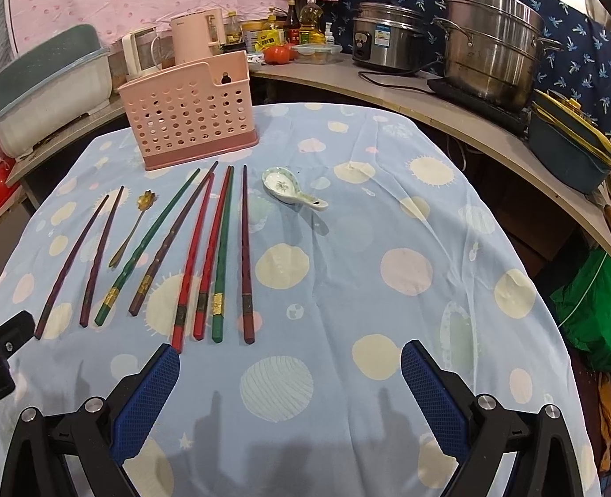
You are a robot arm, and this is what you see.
- The spot at (286, 403) is how far from the camera?
- Roughly 15.3 centimetres from the viewpoint.
- In this picture, how far from the camera is the spot at (108, 113)?
- That's 48.7 centimetres.
- Give me the depth of the spot at (458, 214).
- Its depth is about 26.6 centimetres.
- What depth does the camera see the spot at (181, 100) at?
- 30.4 centimetres, roughly.
- For this image, determine the depth of the spot at (517, 342).
- About 16.9 centimetres from the camera.
- Tell me how far it is between the spot at (286, 403) and the spot at (517, 342).
- approx 19.4 centimetres
- At what distance from the camera does the spot at (410, 216) appear?
- I'd say 26.3 centimetres.
